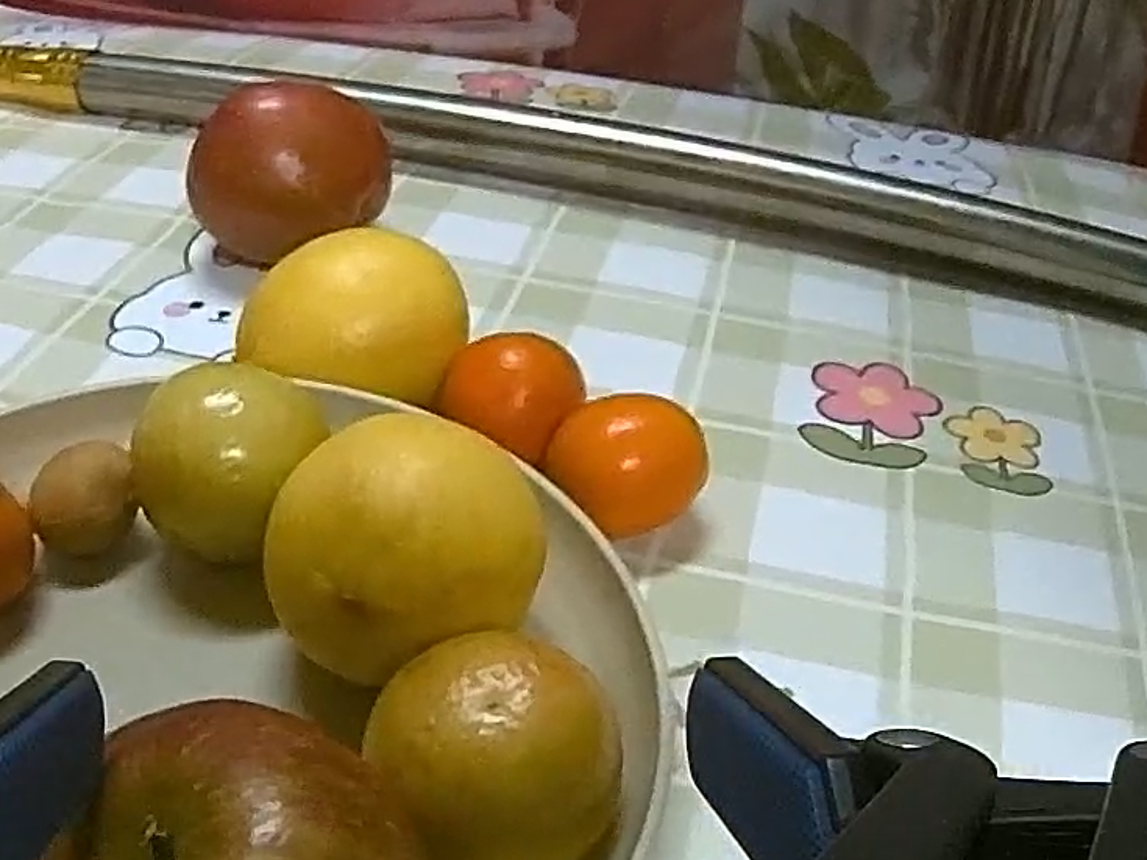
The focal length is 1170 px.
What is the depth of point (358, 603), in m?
0.206
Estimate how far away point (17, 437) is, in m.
0.293
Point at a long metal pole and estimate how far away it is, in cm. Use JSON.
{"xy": [1016, 253], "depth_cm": 39.9}
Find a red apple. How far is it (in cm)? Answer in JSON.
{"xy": [289, 161], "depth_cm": 38.6}
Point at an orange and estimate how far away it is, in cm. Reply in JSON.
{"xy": [514, 387], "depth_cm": 29.3}
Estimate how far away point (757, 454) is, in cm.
32.9
